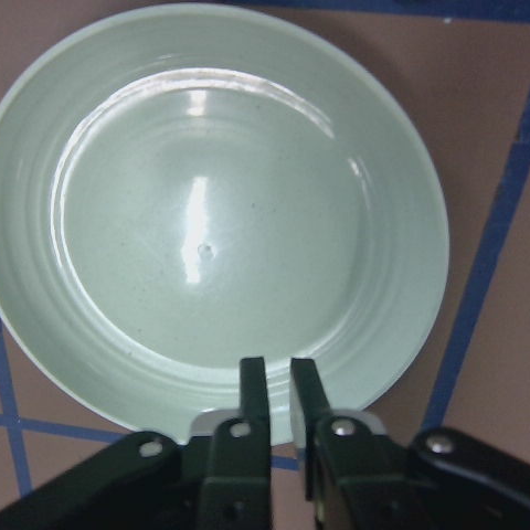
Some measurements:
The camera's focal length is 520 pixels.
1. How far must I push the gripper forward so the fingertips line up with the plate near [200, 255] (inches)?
3.2
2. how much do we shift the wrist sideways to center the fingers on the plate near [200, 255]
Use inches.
left: 1.3
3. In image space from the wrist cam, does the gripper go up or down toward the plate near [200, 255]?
up
